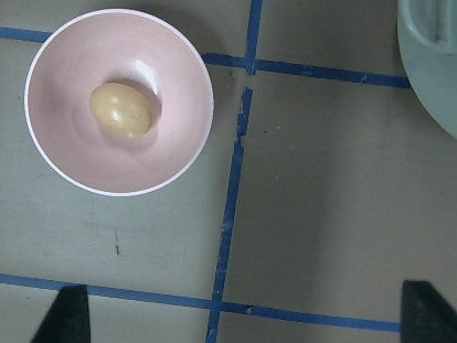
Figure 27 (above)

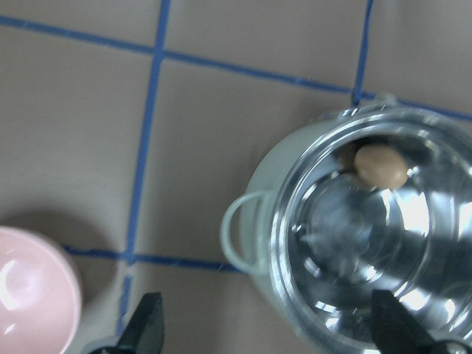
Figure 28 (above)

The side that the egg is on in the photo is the right.
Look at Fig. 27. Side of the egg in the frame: left.
